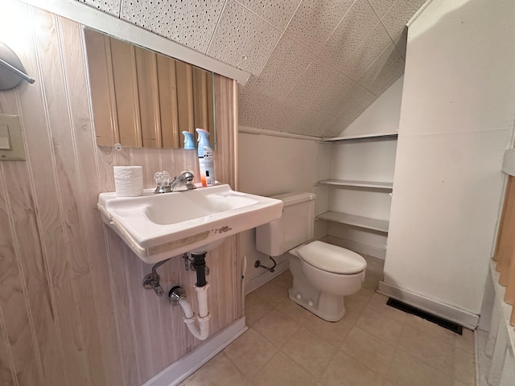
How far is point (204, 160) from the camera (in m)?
0.968
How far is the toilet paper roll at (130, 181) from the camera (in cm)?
73.3
